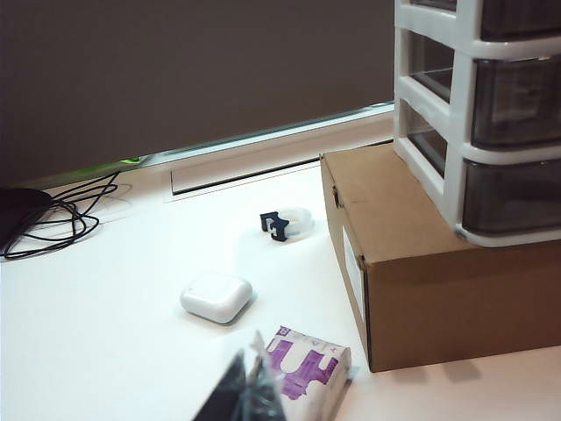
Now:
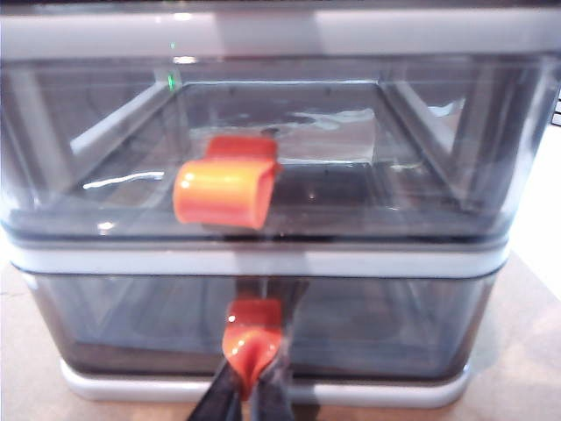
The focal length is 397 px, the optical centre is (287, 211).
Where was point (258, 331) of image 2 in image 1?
out of view
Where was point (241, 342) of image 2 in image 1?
out of view
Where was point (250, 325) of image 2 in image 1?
out of view
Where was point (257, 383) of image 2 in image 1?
on the gripper
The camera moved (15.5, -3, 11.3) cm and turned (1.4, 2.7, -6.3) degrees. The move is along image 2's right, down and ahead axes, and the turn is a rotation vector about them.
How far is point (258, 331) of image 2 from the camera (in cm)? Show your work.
In image 1: out of view, so can't triangulate
Estimated depth ≈ 9.8 cm
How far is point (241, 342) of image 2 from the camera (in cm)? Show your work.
In image 1: out of view, so can't triangulate
Estimated depth ≈ 9.4 cm
